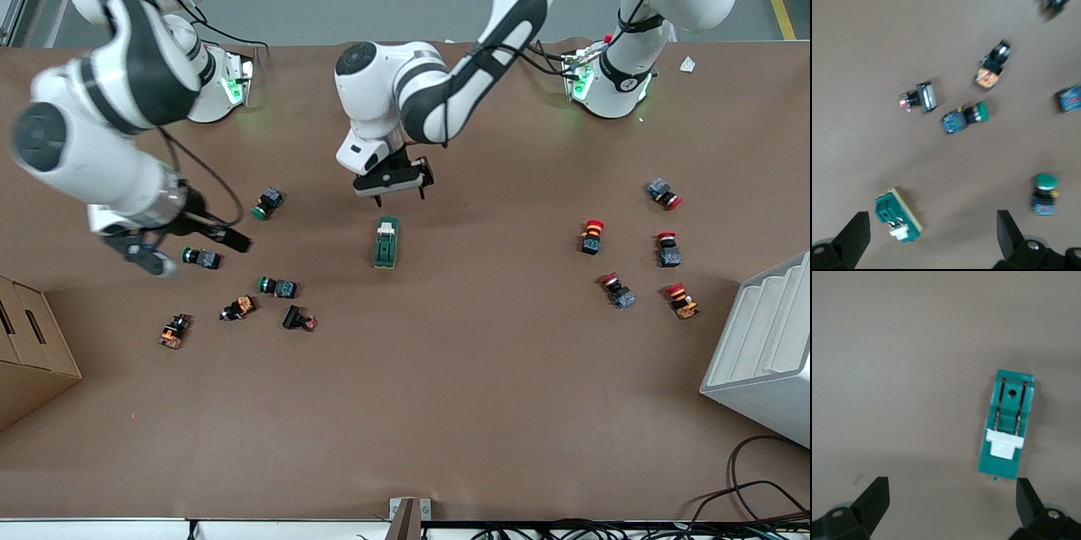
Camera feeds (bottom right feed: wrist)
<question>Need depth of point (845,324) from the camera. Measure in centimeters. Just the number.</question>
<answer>32.7</answer>
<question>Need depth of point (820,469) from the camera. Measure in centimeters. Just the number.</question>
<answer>31.7</answer>
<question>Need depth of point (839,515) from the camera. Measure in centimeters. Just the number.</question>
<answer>11.0</answer>
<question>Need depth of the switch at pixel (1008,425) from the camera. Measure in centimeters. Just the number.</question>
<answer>22.4</answer>
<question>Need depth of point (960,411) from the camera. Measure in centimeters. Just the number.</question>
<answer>27.6</answer>
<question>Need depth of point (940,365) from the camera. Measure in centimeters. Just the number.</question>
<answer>28.8</answer>
